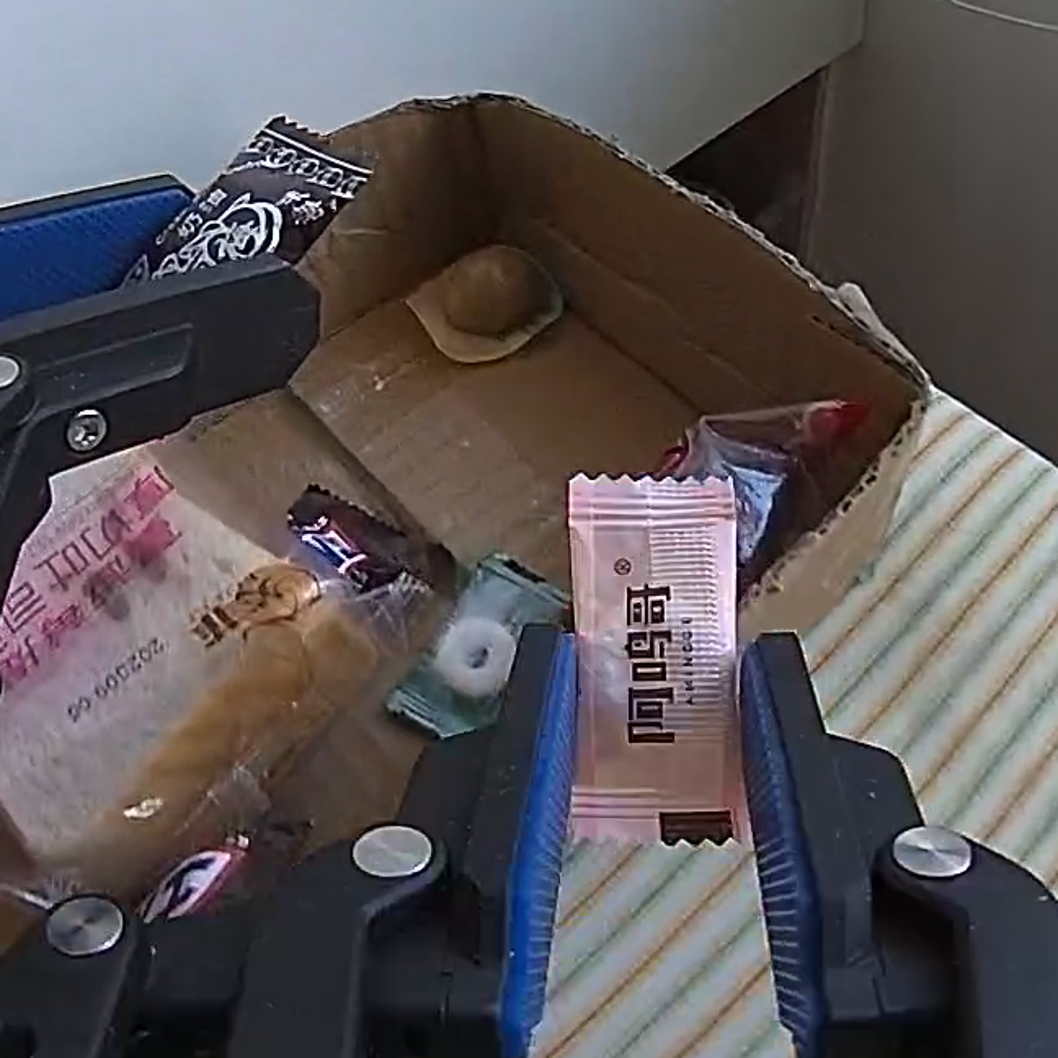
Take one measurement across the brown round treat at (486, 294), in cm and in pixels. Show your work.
Physical size ≈ 3.0 cm
Endpoints: (446, 316), (540, 266)
Apparent size = √((540 − 446)² + (316 − 266)²) = 106 px
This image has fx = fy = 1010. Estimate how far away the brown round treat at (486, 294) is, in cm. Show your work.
Depth = focal length × physical size ÷ apparent size = 1010 × 3.0 ÷ 106 = 28.6 cm
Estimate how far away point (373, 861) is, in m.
0.076
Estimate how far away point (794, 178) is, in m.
0.732
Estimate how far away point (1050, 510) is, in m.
0.251
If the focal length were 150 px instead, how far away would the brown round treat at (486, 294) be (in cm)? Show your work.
Depth = focal length × physical size ÷ apparent size = 150 × 3.0 ÷ 106 = 4.2 cm
